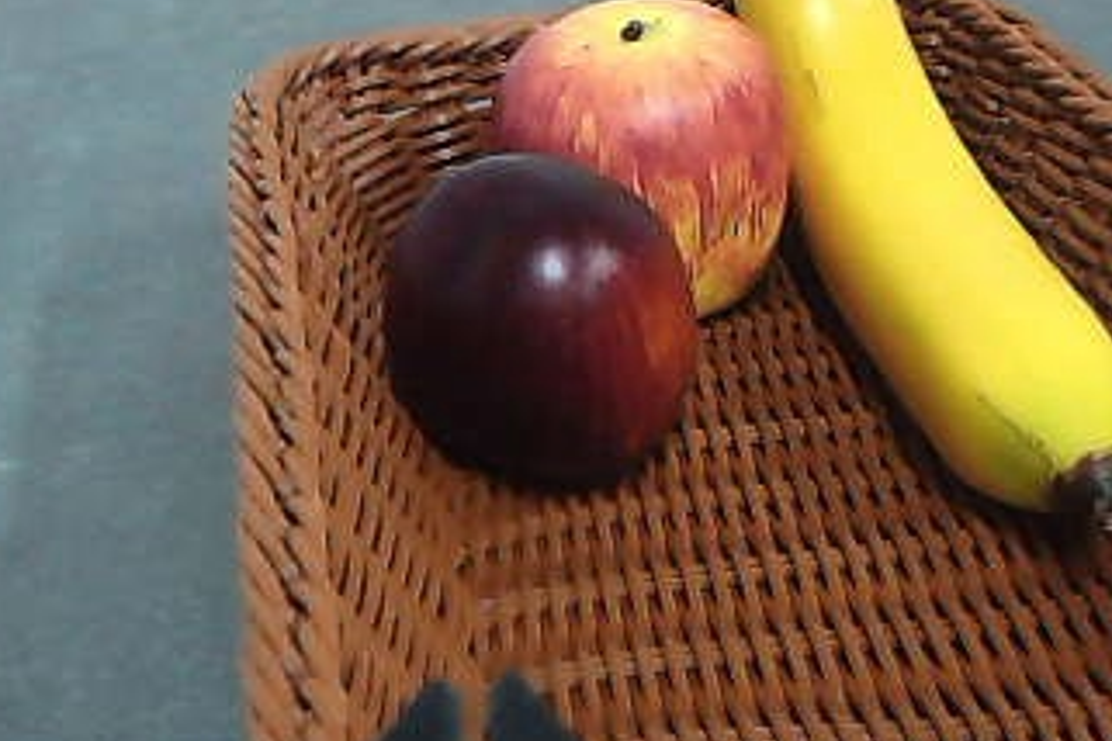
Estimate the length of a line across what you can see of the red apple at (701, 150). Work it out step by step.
Real size ≈ 6.9 cm
Edge pixels: (555, 22), (782, 221)
Size in pixels = sqrt((782 - 555)^2 + (221 - 22)^2) = 302 px
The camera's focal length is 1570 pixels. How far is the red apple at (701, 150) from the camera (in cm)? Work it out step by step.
Depth = focal length * real size / size in pixels = 1570 * 6.9 / 302 = 35.9 cm
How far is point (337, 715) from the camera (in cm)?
20.5
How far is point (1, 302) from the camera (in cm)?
42.7
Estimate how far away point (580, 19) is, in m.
0.36
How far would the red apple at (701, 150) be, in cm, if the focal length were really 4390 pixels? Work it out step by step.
Depth = focal length * real size / size in pixels = 4390 * 6.9 / 302 = 100.3 cm
